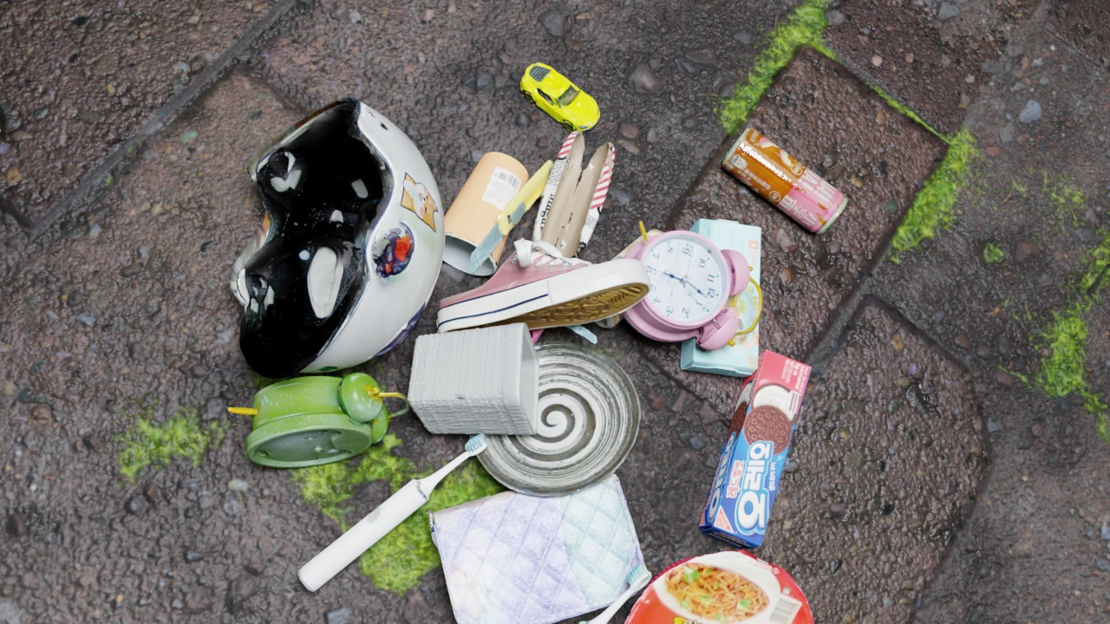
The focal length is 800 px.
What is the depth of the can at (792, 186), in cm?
95.2
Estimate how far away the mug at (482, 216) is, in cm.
87.5
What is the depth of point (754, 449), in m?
0.83
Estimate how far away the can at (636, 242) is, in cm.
88.7
